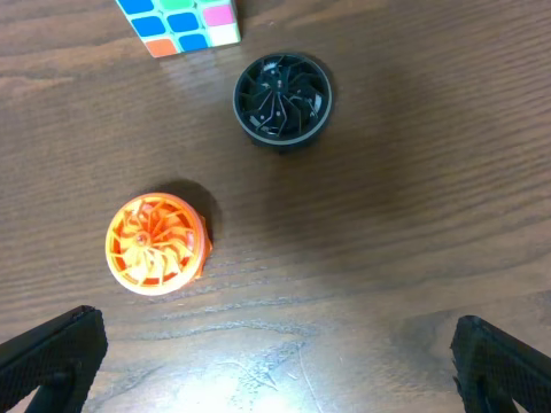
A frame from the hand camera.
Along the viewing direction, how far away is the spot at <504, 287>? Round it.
Looks like 19 cm.

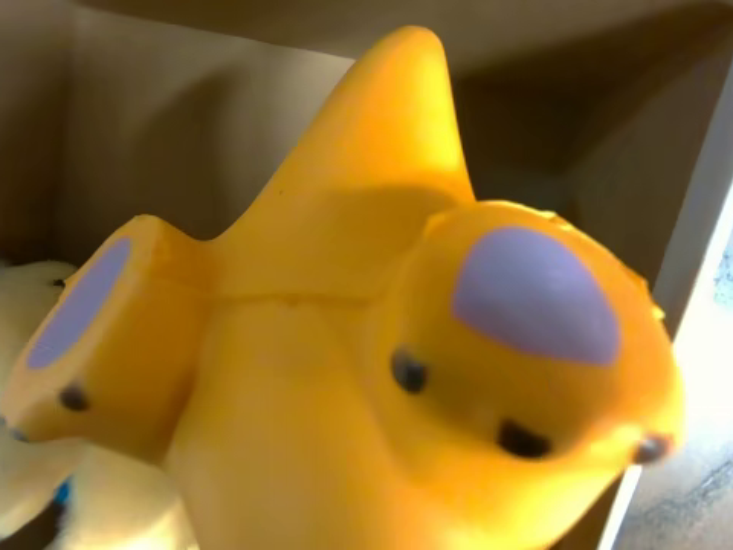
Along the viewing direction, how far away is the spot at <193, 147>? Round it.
Looks like 18 cm.

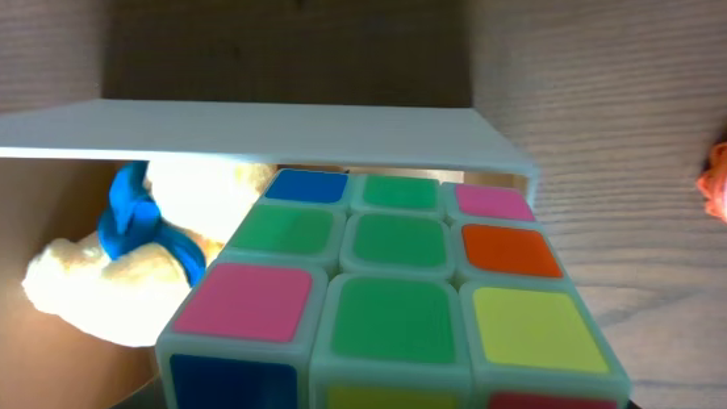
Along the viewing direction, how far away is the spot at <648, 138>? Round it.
Looks like 20 cm.

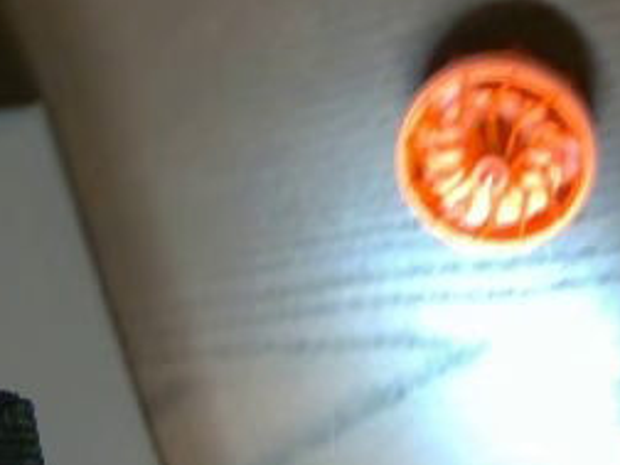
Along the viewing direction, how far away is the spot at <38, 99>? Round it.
Looks like 26 cm.

